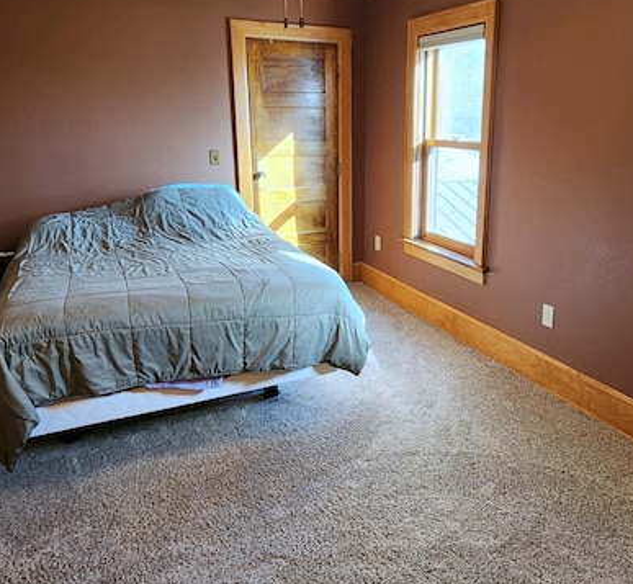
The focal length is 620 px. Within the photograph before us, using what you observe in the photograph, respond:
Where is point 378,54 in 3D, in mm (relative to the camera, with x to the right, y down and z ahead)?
(482, -1788, 4643)

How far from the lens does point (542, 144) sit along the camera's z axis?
120 inches

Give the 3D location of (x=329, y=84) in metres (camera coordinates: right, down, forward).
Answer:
(0.12, -1.62, 4.85)

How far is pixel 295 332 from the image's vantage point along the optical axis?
283 centimetres

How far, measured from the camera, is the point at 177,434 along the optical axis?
291 centimetres

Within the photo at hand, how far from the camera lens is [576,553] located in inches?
77.5

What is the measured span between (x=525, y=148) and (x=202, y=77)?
2.42 m

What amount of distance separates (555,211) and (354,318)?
1.16m

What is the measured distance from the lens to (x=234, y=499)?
2382mm

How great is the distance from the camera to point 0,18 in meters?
4.00

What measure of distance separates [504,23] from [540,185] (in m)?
0.90

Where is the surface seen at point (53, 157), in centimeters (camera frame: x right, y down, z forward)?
(-169, -87, 426)

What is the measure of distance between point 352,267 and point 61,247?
2.34m

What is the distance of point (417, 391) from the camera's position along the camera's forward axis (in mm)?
3216

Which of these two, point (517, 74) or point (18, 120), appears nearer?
point (517, 74)

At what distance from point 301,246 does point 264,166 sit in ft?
2.35

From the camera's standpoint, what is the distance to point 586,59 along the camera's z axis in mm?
2722

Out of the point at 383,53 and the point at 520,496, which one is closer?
the point at 520,496

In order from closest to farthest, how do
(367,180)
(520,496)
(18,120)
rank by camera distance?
1. (520,496)
2. (18,120)
3. (367,180)

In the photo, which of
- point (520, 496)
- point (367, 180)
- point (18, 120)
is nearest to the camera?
point (520, 496)

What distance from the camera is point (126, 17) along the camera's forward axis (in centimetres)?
424

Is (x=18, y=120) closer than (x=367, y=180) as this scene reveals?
Yes

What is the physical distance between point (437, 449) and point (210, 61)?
10.5ft
